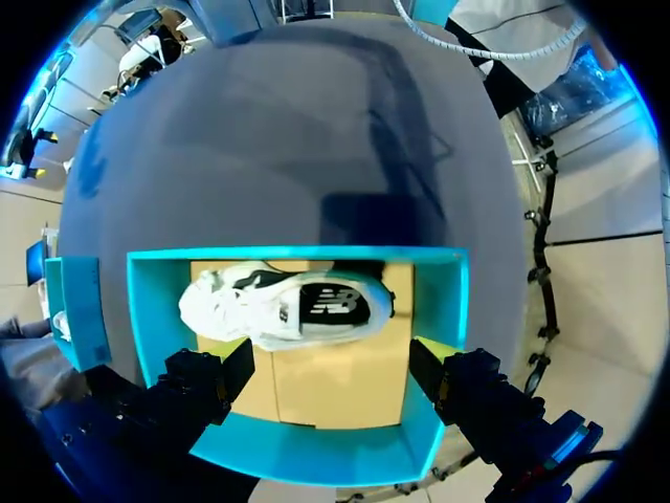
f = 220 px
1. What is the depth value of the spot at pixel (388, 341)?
about 30.3 centimeters
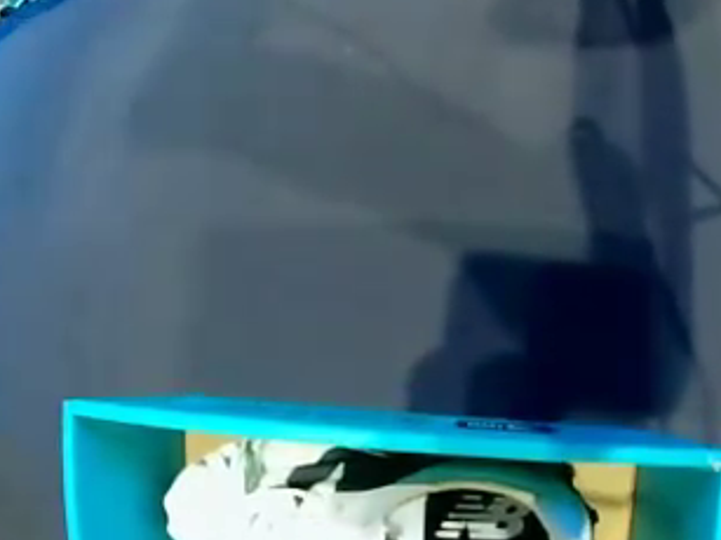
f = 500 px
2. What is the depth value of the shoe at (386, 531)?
about 23.2 centimeters
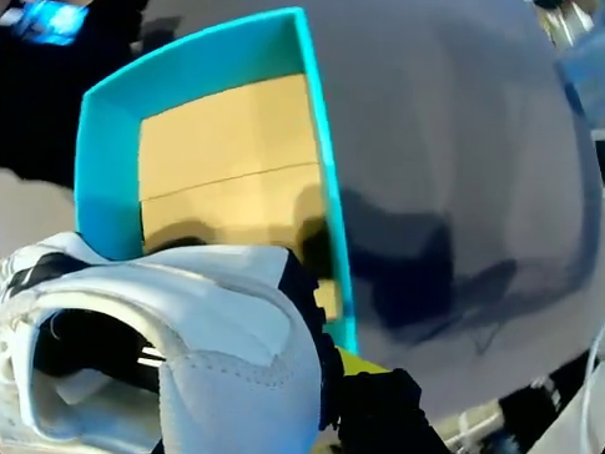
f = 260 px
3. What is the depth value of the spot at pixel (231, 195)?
about 35.4 centimeters
